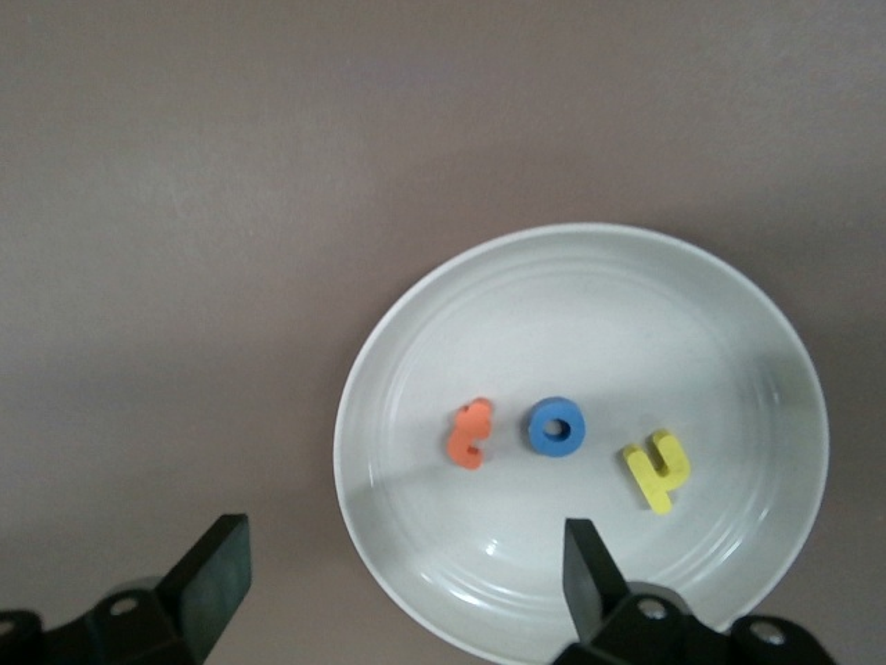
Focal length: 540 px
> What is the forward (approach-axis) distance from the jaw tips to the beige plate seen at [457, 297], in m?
0.062
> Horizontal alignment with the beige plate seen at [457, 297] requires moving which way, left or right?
right
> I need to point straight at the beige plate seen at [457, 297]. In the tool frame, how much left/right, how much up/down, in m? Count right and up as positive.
[0.016, 0.068]
